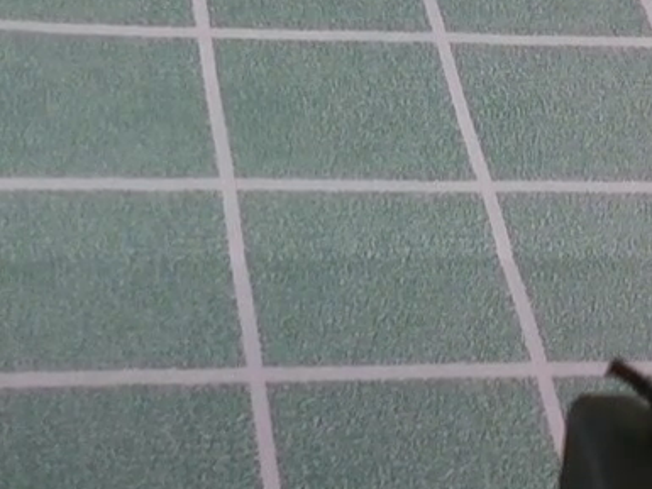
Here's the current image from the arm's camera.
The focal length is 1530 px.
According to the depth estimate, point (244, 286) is 25.1 cm from the camera.
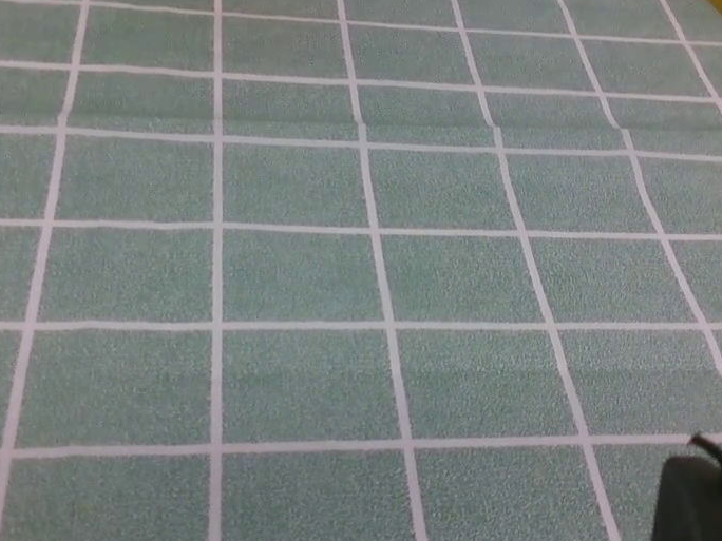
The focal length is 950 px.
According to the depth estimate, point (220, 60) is 34.0 cm from the camera.
